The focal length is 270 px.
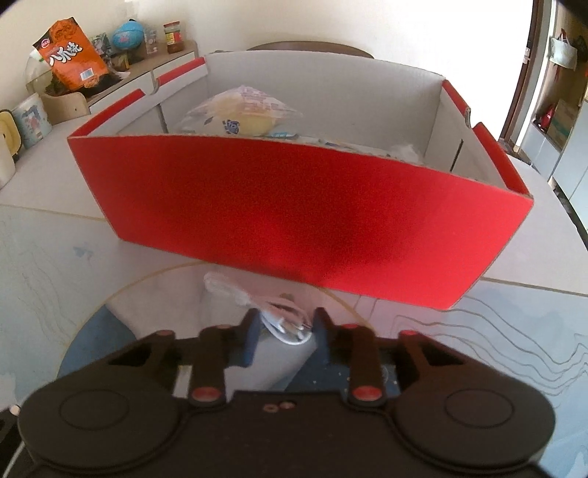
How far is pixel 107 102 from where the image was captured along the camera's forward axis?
0.526m

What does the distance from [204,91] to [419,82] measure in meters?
0.244

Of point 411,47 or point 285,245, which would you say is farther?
point 411,47

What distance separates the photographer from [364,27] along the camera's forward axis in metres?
0.682

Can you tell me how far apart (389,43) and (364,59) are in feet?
2.521

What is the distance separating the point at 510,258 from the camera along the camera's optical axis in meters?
0.197

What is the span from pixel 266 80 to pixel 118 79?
59.8 cm

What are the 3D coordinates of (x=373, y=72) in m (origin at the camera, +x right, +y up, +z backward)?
(0.089, 0.185, -0.230)

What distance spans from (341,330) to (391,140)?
0.262 metres

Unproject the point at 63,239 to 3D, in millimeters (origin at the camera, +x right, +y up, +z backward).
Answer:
(-236, 12, -216)

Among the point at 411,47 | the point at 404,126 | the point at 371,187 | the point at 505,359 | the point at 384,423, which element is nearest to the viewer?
the point at 384,423

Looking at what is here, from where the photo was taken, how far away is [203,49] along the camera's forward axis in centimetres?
84.2

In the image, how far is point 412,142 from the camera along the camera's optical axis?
0.277 metres

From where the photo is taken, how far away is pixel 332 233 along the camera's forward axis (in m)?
0.138

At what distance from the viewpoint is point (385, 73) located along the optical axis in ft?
0.741

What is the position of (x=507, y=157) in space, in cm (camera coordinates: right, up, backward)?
(12.2, 5.2, -10.9)

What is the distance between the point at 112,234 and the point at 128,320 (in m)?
0.097

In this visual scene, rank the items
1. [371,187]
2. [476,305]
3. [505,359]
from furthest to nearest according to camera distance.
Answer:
[476,305]
[505,359]
[371,187]

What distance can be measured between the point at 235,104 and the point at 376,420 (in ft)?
0.708

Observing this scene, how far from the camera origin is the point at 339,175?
10.7cm

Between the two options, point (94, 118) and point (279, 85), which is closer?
point (94, 118)

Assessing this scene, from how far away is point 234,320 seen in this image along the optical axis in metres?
0.170

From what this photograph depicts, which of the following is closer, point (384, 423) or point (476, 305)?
point (384, 423)
